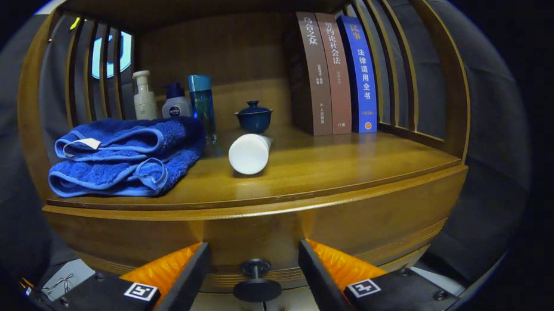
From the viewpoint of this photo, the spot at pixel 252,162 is 171 mm away.
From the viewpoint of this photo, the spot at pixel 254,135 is 199 mm away.
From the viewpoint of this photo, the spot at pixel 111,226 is 109 mm away.
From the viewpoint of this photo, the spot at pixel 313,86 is 302 mm away.
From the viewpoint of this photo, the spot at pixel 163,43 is 358 mm away.
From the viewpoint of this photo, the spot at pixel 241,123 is 360 mm away.
